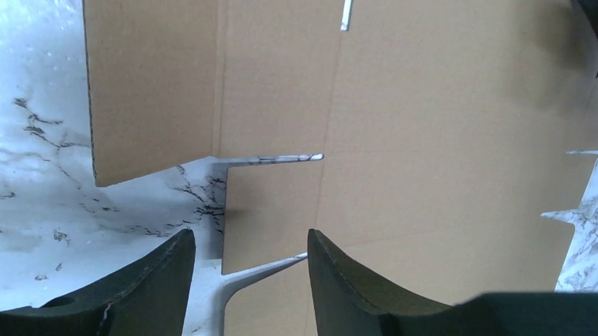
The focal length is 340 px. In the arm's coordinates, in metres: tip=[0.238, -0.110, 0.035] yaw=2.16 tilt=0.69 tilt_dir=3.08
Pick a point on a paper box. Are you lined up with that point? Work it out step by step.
Paper box: at (418, 158)
Going straight down, the gripper lands at: (230, 217)
Error right in the image ≈ 0.126 m
Error up in the image ≈ 0.016 m
Image right, in the arm's axes = (cos(yaw), sin(yaw)) = (cos(2.16), sin(2.16)) = (-0.556, 0.831)
Image up, in the arm's axes = (-sin(yaw), cos(yaw)) = (-0.831, -0.556)
Move = error right * image right + error up * image up = 0.126 * (-0.556, 0.831) + 0.016 * (-0.831, -0.556) = (-0.083, 0.096) m
Target = tip + move = (0.238, -0.110) + (-0.083, 0.096) = (0.155, -0.014) m
Distance to move = sqrt((-0.083)^2 + 0.096^2) = 0.127 m
Lined up (within 0.02 m)? 0.127 >= 0.02, so no
